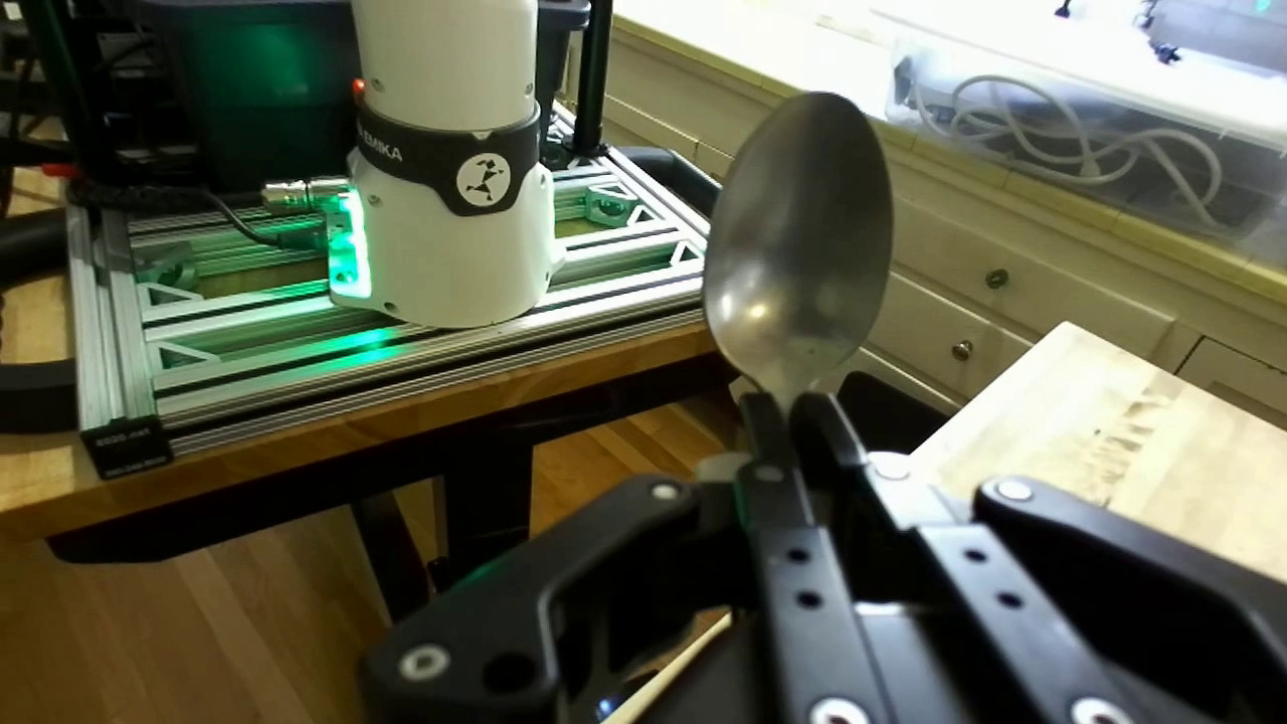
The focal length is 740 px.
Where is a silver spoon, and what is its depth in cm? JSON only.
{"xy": [801, 222], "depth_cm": 16.6}
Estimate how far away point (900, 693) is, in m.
0.082
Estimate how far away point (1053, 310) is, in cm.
108.4
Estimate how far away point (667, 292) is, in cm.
61.0
